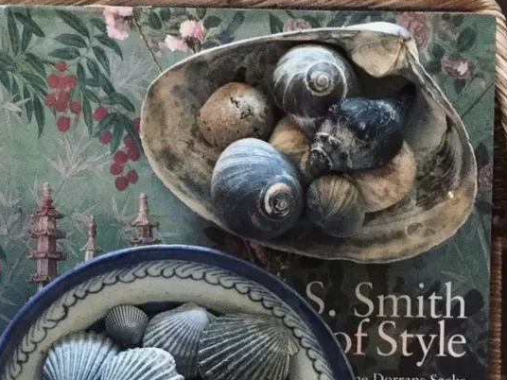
Determine the length of the large clam shell seen at (371, 62). (in cm) No need to be exact.

16 cm

Tell me the distance from the viewpoint to the floral book cover seen at (365, 304). (in cm) No need to be exact.

53 cm

